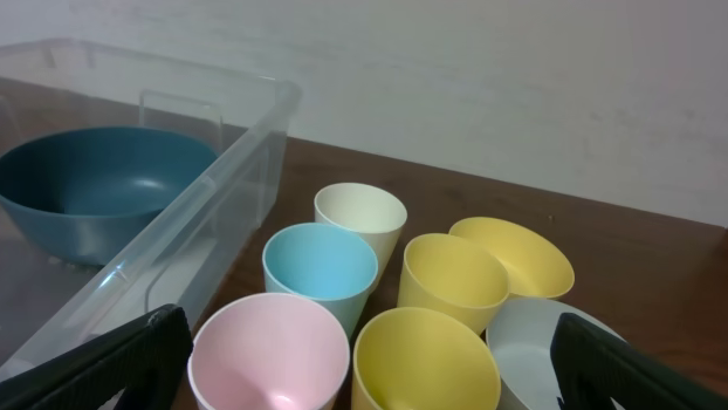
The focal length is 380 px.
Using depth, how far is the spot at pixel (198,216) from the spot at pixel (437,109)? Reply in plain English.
roughly 440 mm

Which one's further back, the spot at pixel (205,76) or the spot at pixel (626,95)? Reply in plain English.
The spot at pixel (626,95) is further away.

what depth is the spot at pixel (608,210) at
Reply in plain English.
It's roughly 588 mm from the lens.

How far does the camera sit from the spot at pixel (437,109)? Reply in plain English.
About 568 mm.

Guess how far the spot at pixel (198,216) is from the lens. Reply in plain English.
Close to 204 mm.

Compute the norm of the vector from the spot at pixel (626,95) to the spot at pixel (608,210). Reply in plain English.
Approximately 174 mm.

